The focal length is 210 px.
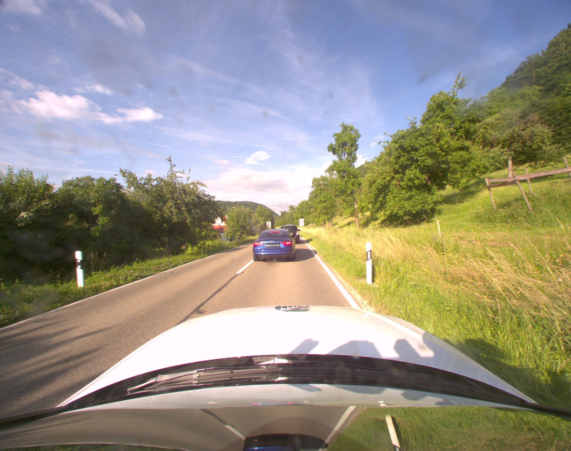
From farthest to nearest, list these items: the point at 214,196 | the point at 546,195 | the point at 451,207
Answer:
the point at 214,196 → the point at 451,207 → the point at 546,195

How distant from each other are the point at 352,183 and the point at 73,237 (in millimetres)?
17846

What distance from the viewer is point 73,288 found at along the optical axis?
207 inches

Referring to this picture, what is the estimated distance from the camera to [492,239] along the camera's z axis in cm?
709

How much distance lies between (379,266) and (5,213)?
1161cm

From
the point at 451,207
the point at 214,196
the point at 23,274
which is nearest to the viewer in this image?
the point at 23,274

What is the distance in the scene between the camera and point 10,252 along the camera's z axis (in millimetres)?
7220

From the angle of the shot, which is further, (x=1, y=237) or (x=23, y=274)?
(x=23, y=274)

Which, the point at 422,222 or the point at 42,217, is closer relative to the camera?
the point at 42,217

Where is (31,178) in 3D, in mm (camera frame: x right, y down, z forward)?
(-8919, -1577, 7384)

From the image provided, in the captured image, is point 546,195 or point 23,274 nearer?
point 23,274

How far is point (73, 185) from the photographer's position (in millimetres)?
8731

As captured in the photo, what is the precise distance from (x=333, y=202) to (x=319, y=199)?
7.11 feet

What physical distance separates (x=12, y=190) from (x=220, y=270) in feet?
24.9

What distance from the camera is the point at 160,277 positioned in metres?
6.81

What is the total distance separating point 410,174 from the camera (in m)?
12.8

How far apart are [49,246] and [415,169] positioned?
18.3 meters

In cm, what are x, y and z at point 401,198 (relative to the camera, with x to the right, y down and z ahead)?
(731, -163, 1396)

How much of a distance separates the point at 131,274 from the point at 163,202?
996 cm

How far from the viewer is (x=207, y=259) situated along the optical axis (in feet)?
35.3

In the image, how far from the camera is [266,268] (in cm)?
768

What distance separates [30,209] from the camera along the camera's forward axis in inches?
284

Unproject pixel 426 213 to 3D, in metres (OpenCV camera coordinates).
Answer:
(10.51, -0.82, 16.40)
